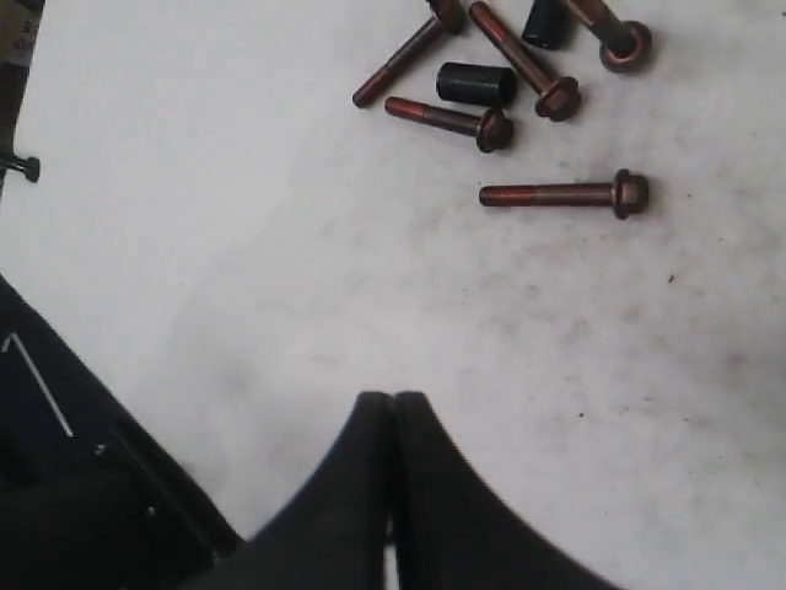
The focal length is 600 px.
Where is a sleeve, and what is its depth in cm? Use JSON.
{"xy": [477, 85], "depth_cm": 27.3}
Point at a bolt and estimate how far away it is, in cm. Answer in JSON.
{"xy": [563, 194], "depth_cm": 25.6}
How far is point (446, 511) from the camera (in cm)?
7.5
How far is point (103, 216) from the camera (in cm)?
47.8
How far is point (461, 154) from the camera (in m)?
0.295
